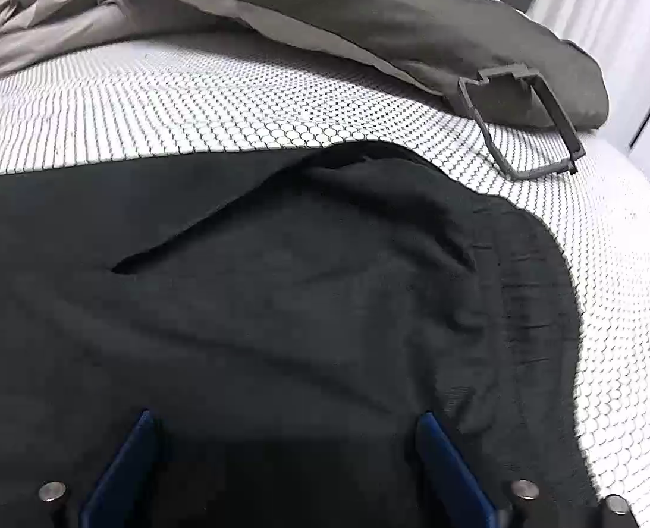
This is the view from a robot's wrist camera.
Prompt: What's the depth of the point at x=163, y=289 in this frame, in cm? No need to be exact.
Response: 14 centimeters

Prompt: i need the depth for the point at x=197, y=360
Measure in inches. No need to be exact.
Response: 5 inches

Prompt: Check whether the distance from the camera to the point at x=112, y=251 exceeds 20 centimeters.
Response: Nope

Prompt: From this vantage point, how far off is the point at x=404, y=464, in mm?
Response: 105 millimeters

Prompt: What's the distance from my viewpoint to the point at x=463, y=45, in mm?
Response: 345 millimeters

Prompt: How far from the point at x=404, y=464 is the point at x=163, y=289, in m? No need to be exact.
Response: 0.11 meters

